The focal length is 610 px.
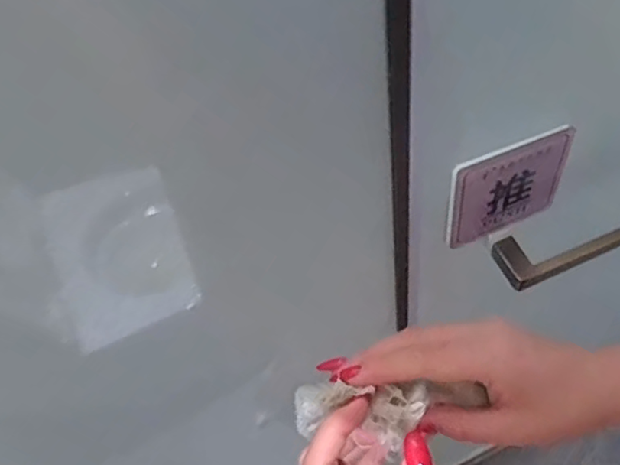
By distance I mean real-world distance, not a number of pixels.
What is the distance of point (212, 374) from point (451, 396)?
3.732ft

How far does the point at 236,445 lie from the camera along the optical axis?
140.0 cm

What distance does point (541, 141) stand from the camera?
0.417 m

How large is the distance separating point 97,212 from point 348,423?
1.065 meters

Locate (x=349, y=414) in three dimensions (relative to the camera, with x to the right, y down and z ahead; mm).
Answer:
(21, 92, 301)

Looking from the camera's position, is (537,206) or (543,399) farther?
(537,206)

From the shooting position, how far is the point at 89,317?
1.243m

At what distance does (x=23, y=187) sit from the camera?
120.4 cm

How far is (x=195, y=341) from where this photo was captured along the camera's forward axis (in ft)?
4.541

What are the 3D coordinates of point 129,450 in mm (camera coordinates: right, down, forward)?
(-346, 447, 1308)

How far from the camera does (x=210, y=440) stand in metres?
1.384

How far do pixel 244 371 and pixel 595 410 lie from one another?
1.185 metres

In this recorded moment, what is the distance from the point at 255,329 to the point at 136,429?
1.011ft

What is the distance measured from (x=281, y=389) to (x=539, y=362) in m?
1.198

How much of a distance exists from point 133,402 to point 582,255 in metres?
1.072

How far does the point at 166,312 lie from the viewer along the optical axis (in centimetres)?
134.0

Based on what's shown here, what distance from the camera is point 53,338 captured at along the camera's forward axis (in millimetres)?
1199

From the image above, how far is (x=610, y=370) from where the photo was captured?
297 millimetres

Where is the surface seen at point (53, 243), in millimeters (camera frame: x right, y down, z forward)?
(-429, 32, 1224)
